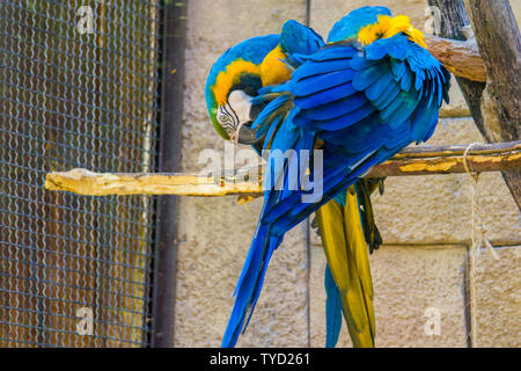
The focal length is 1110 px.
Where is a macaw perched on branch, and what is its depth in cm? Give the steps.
Location: (350, 137)
Opposite edges: (232, 346), (364, 7)
Span in the image = sqrt((364 - 232)^2 + (346 - 7)^2) = 364 px
Real span: about 69.0 cm
Depth = focal length * real span / span in the image = 1110 * 69.0 / 364 = 210.4 cm
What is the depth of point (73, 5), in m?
2.801
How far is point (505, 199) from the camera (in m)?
2.702
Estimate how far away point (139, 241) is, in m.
2.845
